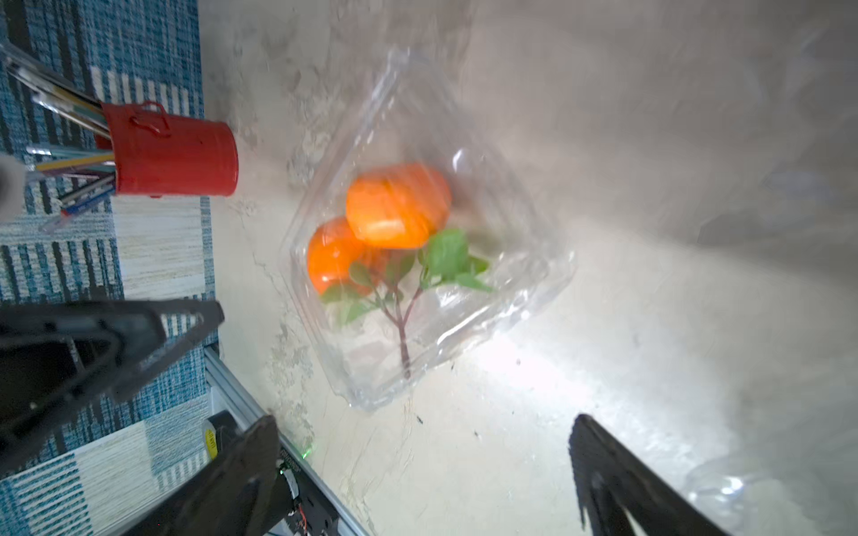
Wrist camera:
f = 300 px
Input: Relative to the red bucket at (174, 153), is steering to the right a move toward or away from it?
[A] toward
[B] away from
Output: B
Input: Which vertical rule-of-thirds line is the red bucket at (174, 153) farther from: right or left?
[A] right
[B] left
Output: A
